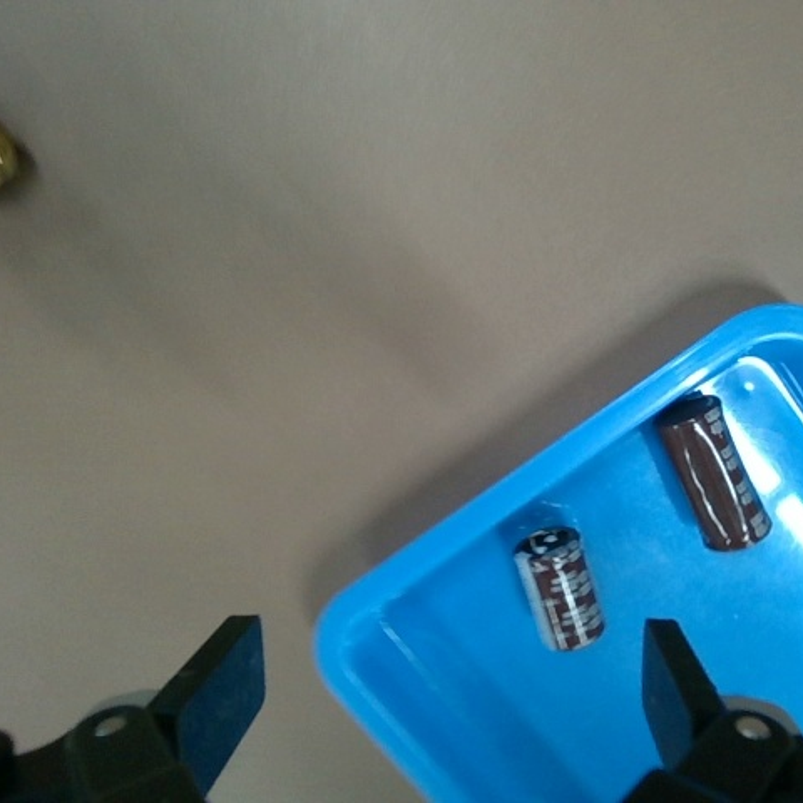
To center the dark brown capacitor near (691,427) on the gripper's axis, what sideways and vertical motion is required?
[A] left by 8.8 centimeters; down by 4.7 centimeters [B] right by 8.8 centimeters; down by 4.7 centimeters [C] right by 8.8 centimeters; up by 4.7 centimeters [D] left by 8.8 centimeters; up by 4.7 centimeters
[C] right by 8.8 centimeters; up by 4.7 centimeters
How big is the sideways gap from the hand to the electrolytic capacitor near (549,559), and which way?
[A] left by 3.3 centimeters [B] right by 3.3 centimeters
[B] right by 3.3 centimeters
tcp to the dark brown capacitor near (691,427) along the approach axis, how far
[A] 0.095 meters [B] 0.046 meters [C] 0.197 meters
[A] 0.095 meters
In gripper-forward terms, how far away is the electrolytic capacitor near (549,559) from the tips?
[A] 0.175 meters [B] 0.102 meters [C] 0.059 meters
[B] 0.102 meters
